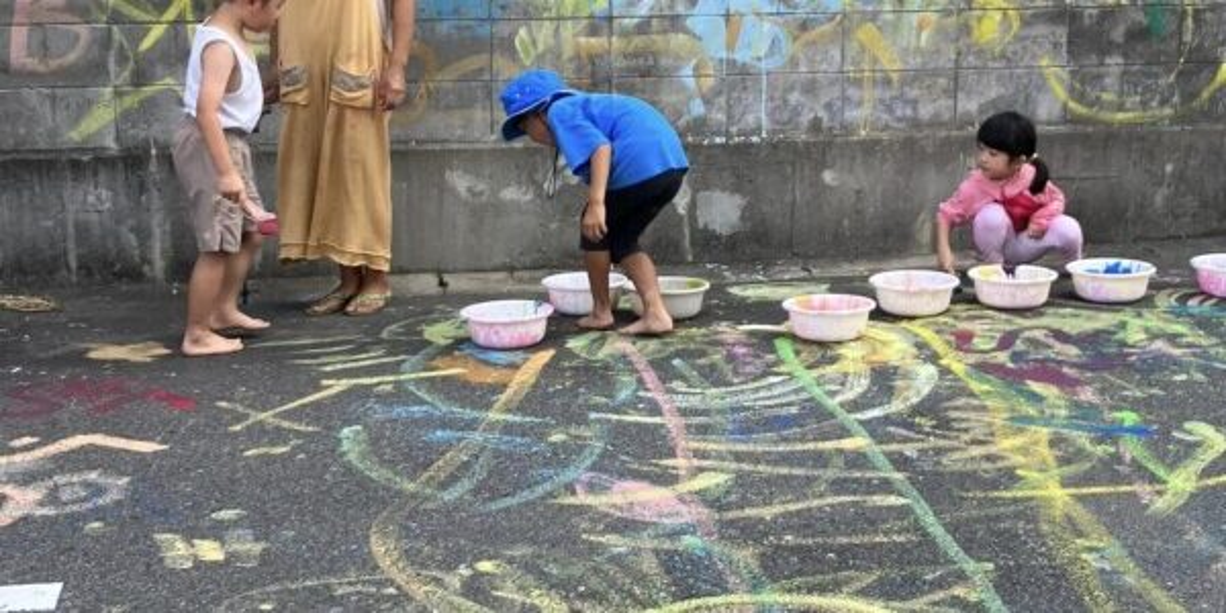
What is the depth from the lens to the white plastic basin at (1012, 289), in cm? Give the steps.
Edge pixels: (967, 275), (1058, 277)
Real span across the line of sight ≈ 38.6 cm
Apparent span = √((1058 - 967)² + (277 - 275)²) = 91 px
Focal length ≈ 1250 px
Distance from the camera = focal length · real span / apparent span = 1250 · 38.6 / 91 = 530.2 cm
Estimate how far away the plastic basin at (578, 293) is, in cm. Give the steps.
Edge pixels: (540, 281), (628, 281)
Real span across the line of sight ≈ 38.0 cm
Apparent span = 628 - 540 = 88 px
Distance from the camera = focal length · real span / apparent span = 1250 · 38.0 / 88 = 539.8 cm
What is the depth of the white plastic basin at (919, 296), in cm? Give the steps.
Edge pixels: (868, 281), (960, 281)
Real span across the line of sight ≈ 38.3 cm
Apparent span = 960 - 868 = 92 px
Distance from the camera = focal length · real span / apparent span = 1250 · 38.3 / 92 = 520.4 cm
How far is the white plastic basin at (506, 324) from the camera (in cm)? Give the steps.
Edge pixels: (459, 314), (554, 311)
Real span across the line of sight ≈ 36.4 cm
Apparent span = √((554 - 459)² + (314 - 311)²) = 95 px
Distance from the camera = focal length · real span / apparent span = 1250 · 36.4 / 95 = 478.9 cm
